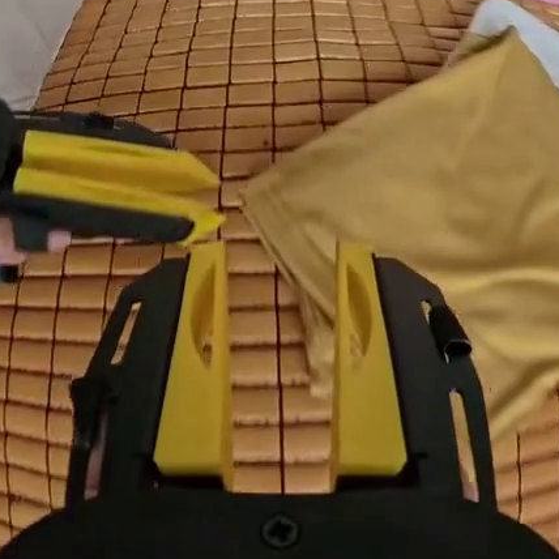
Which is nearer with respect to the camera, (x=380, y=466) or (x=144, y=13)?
(x=380, y=466)

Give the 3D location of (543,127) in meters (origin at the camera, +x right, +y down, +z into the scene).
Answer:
(0.242, -0.132, 0.261)

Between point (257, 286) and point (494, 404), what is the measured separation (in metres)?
0.185

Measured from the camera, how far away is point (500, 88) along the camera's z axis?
10.62 inches

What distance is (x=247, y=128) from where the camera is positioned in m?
0.285

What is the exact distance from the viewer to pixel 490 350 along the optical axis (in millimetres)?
228

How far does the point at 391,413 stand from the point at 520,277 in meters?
0.227

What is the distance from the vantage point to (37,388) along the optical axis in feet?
0.786

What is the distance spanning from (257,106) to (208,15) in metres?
0.158

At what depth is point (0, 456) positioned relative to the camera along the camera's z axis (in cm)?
22.5

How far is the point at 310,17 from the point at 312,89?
11.2cm

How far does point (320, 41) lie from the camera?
1.024 feet

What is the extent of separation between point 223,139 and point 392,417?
268 millimetres

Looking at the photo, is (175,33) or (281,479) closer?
(281,479)

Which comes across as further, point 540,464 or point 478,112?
point 478,112

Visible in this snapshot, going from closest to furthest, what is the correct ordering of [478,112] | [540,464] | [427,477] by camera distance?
[427,477], [540,464], [478,112]

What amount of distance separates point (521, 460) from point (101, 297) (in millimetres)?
327

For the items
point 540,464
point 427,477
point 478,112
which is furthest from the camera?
point 478,112

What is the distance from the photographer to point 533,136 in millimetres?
260

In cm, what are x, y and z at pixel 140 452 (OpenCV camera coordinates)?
(-2.6, 3.3, 6.2)

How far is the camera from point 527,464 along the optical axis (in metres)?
0.206

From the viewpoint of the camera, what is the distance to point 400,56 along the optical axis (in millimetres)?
305

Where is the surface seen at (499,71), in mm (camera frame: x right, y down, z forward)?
(211, -193, 273)
